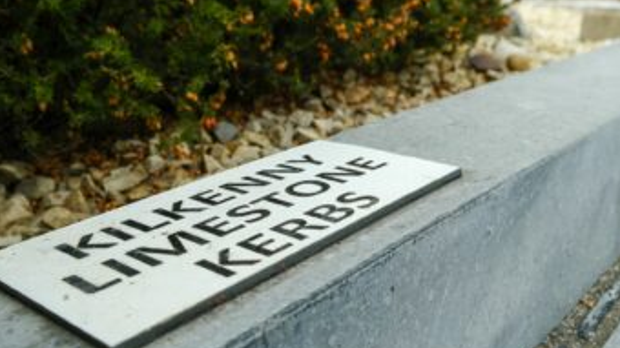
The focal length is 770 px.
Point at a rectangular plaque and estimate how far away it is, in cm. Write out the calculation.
Location: (206, 241)
Edges: (10, 292), (454, 168)
Size in the image = sqrt((454 - 10)^2 + (292 - 168)^2) = 461 px
True size ≈ 27.4 cm
Depth = focal length * true size / size in the image = 770 * 27.4 / 461 = 45.8 cm
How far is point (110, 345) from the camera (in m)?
0.379
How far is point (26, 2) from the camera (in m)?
0.626
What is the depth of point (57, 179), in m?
0.715
